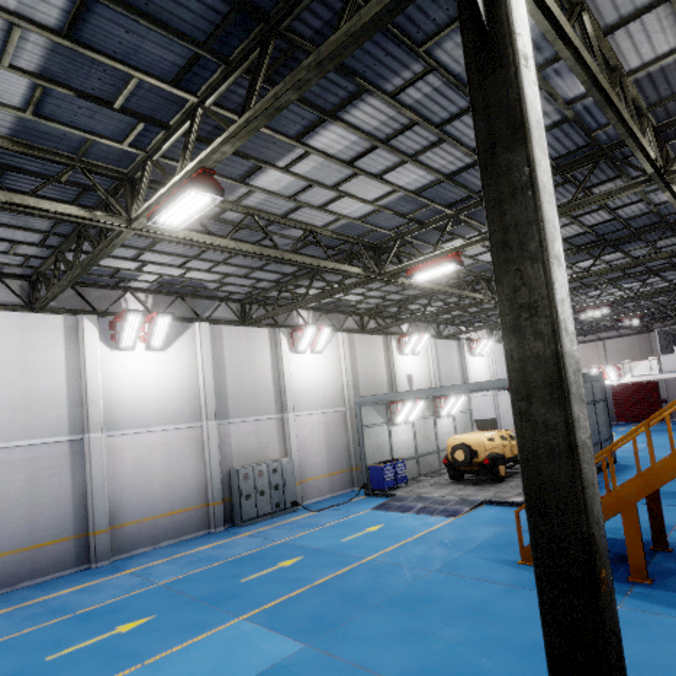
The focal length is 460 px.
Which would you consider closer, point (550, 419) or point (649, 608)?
point (550, 419)

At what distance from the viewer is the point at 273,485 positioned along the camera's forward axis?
18.7 m

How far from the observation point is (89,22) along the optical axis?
6.16 m

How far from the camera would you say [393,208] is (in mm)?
12477

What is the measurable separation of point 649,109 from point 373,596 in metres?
11.2

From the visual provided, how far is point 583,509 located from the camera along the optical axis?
317cm

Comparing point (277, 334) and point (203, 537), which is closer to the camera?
point (203, 537)

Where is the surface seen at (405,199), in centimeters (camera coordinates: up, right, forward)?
(349, 174, 1202)

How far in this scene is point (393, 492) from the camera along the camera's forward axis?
65.3 ft

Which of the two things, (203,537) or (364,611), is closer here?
(364,611)

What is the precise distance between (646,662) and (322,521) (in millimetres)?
11958

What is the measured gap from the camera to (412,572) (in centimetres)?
1078

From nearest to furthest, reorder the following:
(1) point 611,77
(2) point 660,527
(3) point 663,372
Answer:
(1) point 611,77 → (2) point 660,527 → (3) point 663,372

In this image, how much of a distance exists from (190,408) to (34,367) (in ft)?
17.1

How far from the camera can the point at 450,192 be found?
11856mm

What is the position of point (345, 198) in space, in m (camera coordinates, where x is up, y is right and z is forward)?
(3.40, 0.22, 11.63)

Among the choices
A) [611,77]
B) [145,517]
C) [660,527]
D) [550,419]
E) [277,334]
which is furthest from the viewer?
[277,334]

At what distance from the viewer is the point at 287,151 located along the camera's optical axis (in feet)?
30.8

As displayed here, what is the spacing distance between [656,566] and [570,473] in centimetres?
905

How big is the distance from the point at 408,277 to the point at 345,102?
253 inches

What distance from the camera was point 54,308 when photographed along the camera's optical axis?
593 inches

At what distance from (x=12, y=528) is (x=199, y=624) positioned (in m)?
7.52

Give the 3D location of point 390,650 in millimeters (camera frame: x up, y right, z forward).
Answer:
(-5209, 889, 7387)
